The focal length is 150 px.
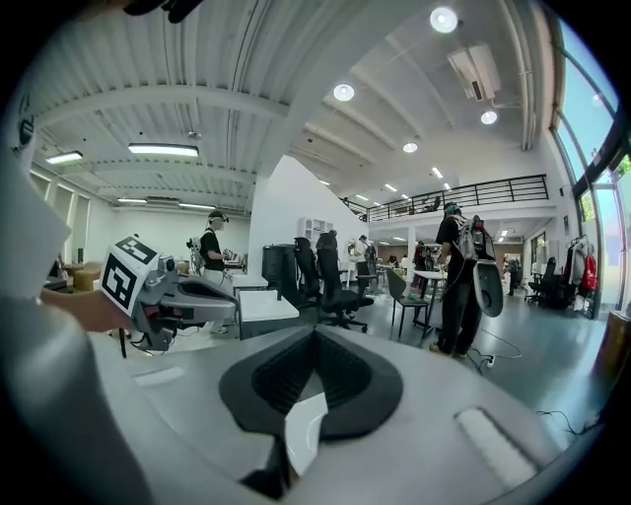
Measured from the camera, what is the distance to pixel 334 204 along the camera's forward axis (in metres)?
4.247

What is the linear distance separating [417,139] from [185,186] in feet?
26.372

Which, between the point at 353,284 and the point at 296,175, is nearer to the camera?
the point at 296,175

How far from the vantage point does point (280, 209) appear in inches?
126.09

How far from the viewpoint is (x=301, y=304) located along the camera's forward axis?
7.983 feet

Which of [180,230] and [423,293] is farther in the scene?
[180,230]

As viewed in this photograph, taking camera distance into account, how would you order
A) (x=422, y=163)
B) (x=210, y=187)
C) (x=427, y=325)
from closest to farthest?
(x=427, y=325) → (x=210, y=187) → (x=422, y=163)

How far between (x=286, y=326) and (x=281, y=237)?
95.63 inches

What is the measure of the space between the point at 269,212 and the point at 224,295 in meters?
3.090

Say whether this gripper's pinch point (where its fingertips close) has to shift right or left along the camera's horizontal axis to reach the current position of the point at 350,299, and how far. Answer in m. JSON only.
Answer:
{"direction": "right", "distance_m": 0.378}

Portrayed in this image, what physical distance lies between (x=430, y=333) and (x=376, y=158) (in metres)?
7.566

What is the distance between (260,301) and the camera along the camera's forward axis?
4.049 ft

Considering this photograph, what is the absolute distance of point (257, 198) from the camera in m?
2.601

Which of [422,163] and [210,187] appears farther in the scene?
[422,163]

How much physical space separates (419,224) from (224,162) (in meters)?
6.301

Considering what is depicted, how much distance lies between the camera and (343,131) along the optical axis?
5000 millimetres

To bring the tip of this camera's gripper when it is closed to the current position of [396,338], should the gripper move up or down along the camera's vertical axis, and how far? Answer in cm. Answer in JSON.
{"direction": "down", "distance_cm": 95.8}

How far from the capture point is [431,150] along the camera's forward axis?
4374 millimetres

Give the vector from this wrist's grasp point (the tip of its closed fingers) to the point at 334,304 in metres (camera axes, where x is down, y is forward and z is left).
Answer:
(0.467, 1.315, -0.198)

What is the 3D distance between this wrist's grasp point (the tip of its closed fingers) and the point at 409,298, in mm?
2012

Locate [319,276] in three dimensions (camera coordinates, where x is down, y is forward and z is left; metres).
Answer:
(0.341, 2.020, -0.061)

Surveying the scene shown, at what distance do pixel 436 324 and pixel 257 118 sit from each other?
3.680 metres

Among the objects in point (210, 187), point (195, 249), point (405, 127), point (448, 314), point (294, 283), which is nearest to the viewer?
point (448, 314)

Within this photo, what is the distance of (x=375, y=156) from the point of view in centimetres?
617.2

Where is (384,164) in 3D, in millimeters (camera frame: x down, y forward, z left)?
(-4301, 6300, -3358)

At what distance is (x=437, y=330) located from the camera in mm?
1494

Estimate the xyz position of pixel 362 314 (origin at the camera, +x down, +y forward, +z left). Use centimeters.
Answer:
(100.2, 223.0, -75.3)
